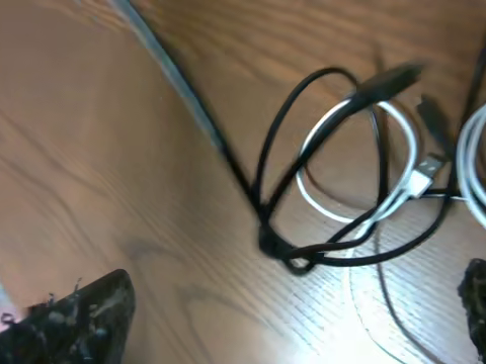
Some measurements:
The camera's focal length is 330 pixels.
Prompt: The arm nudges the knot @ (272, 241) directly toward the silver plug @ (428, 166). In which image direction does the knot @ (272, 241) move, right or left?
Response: right

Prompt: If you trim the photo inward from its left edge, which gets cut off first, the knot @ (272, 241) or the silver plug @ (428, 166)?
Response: the knot

